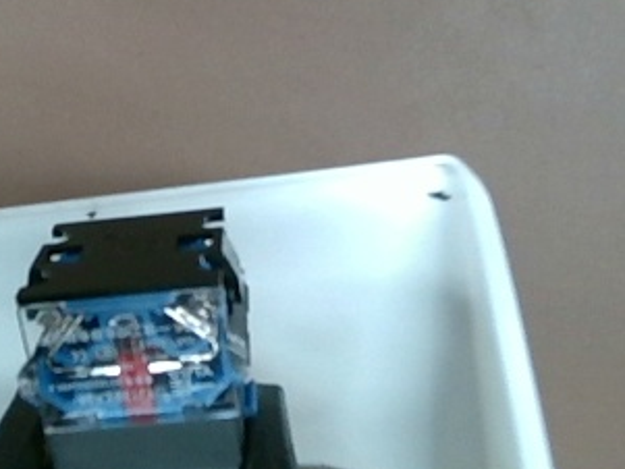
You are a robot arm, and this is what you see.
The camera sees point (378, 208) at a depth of 21 cm.
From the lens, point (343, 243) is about 21 cm away.
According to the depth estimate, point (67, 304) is 12 cm from the camera.
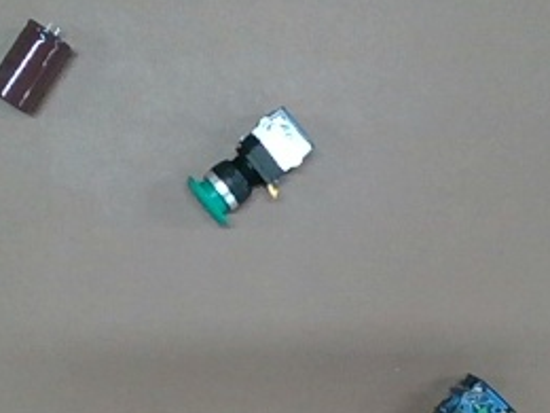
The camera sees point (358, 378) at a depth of 55 cm.
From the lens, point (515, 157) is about 56 cm away.
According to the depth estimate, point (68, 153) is 54 cm from the camera.
